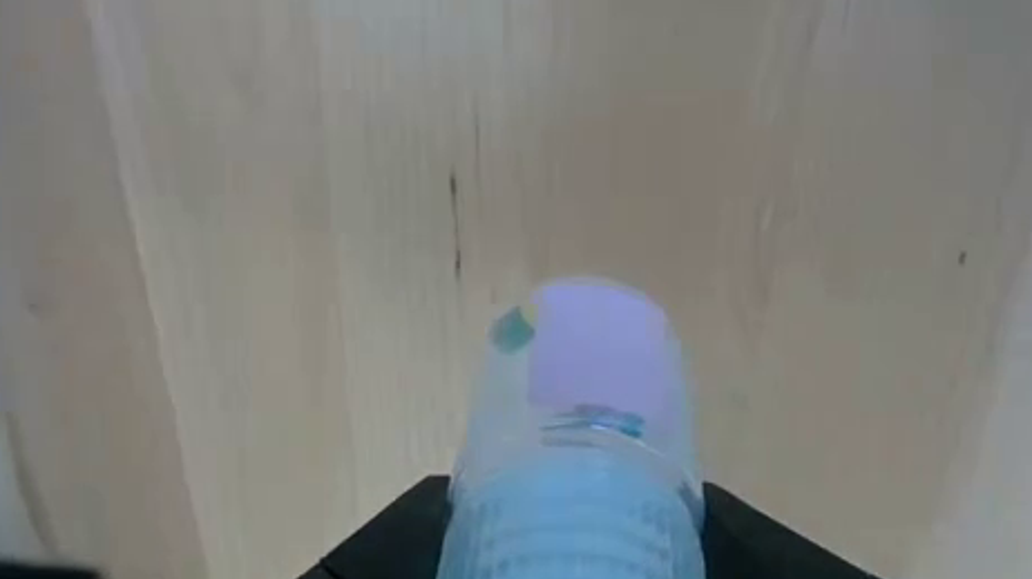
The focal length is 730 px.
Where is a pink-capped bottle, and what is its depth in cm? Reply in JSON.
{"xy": [568, 508], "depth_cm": 7.9}
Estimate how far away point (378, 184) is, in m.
0.152
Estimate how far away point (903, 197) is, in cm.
14.0
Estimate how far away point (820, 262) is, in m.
0.148
